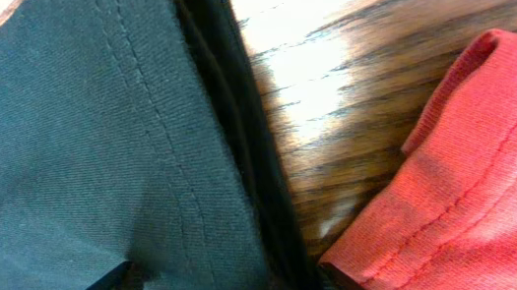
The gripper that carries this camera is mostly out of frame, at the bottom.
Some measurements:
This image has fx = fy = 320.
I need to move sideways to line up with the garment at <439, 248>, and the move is 2.0 in to the right.
